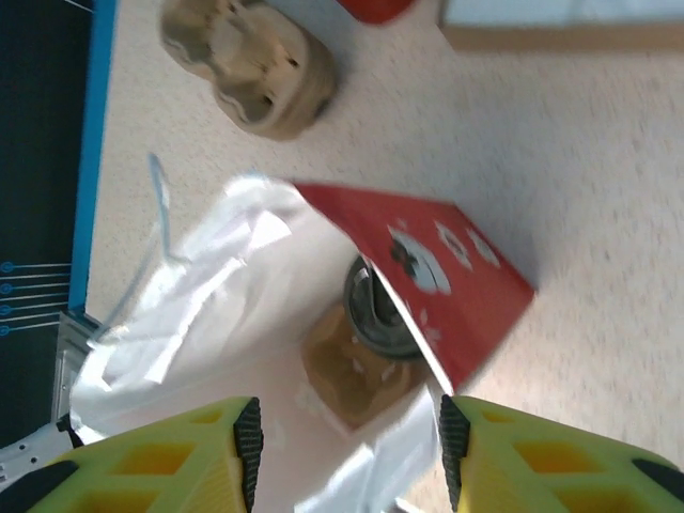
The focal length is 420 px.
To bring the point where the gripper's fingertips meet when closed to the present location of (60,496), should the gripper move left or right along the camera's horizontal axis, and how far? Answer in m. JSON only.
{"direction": "left", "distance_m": 0.039}

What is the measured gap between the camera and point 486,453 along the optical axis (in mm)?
65

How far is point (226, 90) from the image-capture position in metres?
0.417

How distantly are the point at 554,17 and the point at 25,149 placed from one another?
742 millimetres

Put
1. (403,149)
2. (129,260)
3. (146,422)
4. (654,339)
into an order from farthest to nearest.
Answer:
(129,260)
(403,149)
(654,339)
(146,422)

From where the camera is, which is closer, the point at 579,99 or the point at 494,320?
the point at 494,320

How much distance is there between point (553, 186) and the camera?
34.2 cm

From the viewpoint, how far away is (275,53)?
42.6 cm

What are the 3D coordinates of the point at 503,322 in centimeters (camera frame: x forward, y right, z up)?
(23.1, 8.9, -3.4)

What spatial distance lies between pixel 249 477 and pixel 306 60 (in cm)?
35.4

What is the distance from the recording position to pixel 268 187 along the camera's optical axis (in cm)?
16.7

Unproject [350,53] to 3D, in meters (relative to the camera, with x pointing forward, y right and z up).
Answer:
(0.433, 0.007, 0.215)

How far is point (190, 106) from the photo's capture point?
0.559 meters

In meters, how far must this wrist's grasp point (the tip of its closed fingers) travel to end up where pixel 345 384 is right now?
0.318

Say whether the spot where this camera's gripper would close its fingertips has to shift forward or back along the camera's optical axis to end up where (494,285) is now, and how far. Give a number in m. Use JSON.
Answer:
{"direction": "forward", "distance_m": 0.175}

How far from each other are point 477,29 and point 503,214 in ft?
0.491

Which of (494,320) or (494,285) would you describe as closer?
(494,320)

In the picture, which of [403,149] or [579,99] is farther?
[403,149]

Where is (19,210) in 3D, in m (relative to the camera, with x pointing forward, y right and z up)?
(0.665, -0.521, 0.082)

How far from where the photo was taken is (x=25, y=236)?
26.86 inches

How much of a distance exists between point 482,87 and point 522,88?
3.3 cm

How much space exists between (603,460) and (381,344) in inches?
9.05

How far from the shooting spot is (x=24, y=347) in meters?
0.724

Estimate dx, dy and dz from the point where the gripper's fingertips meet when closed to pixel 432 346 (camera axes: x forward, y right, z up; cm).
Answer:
(6.1, 3.1, 0.3)

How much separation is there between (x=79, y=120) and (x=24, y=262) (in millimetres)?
256

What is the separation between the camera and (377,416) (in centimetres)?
38.3

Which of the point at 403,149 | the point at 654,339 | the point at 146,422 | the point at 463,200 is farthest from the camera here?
the point at 403,149
